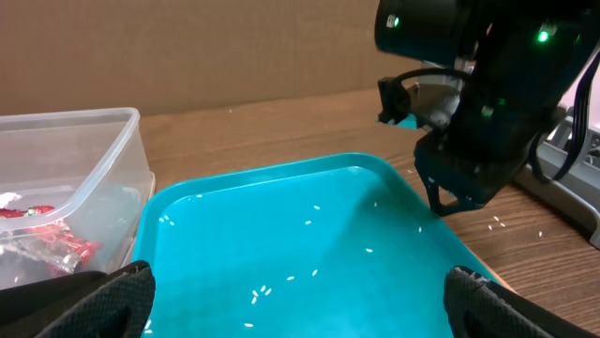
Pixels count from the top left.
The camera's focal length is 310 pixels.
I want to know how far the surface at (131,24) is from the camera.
481 millimeters

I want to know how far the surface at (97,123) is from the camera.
339 millimeters

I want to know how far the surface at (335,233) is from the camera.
317 millimeters

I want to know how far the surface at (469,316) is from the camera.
83 millimeters

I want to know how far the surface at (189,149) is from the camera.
463 millimeters

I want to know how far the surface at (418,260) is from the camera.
287 millimeters

